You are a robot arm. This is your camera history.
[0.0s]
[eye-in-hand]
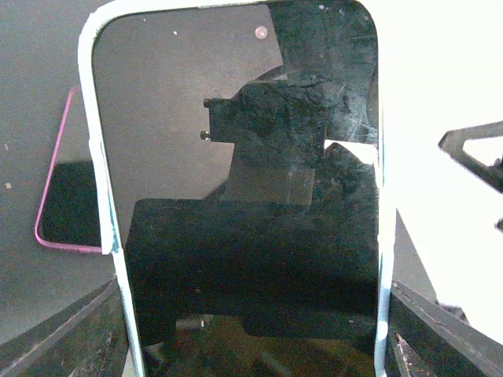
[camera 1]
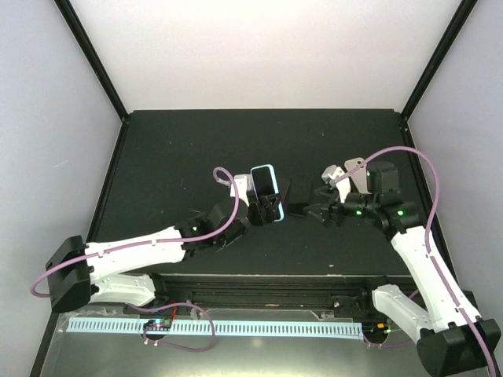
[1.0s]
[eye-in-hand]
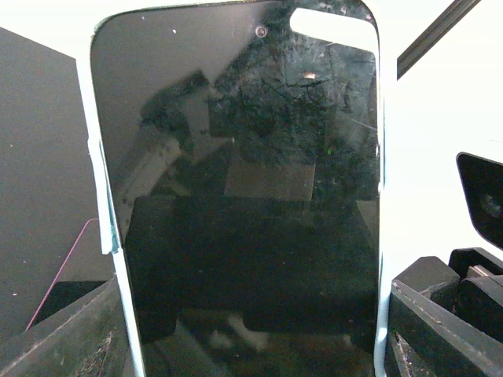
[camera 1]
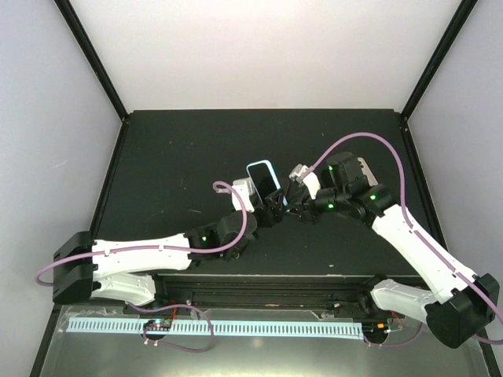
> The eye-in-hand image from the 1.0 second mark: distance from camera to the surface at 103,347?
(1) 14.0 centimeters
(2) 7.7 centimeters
2
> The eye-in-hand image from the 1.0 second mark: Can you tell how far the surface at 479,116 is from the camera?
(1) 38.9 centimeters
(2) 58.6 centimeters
2
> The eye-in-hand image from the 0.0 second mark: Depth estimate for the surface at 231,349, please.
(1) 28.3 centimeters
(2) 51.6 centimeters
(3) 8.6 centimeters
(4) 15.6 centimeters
3
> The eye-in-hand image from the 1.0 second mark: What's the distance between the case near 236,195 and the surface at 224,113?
2.0 centimeters
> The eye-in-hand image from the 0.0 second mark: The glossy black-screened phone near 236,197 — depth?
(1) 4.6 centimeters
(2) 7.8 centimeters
2
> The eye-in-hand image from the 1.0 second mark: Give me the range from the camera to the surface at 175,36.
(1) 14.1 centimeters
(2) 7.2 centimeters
2
